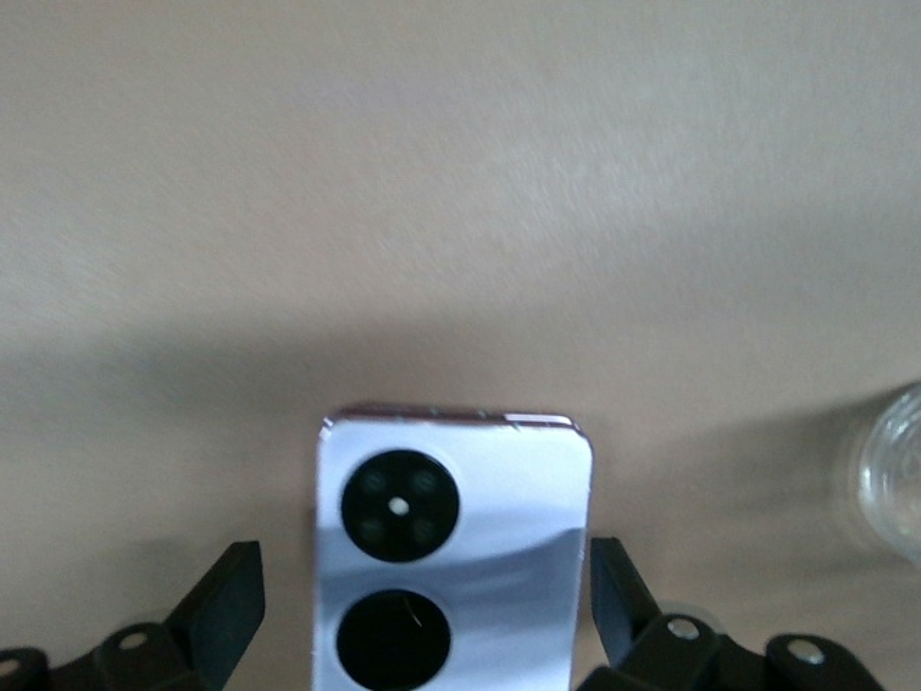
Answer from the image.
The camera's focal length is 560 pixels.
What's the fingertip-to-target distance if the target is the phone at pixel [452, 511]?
The gap is 2.7 centimeters.
